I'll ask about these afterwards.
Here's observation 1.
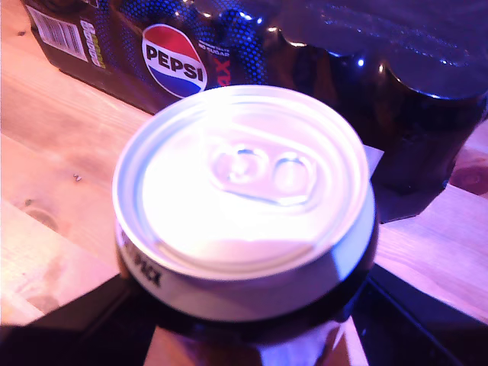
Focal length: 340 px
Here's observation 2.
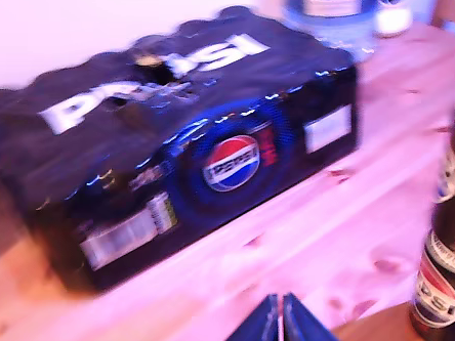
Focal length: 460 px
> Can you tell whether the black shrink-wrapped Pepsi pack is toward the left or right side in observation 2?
left
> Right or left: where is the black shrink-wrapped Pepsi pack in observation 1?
right
